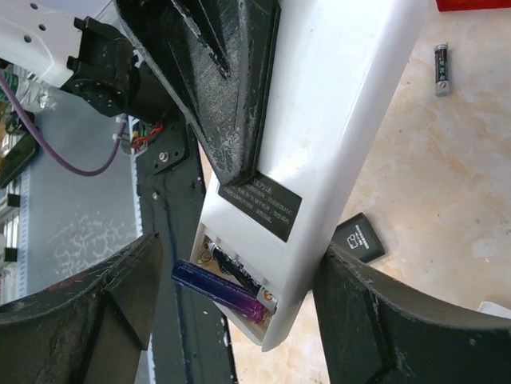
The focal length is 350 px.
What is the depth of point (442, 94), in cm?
27.8
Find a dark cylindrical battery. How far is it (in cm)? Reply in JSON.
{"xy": [441, 48], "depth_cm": 27.9}
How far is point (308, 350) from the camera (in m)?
0.310
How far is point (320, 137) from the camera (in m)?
0.099
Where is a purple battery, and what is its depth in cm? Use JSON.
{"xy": [190, 276], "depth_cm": 14.3}
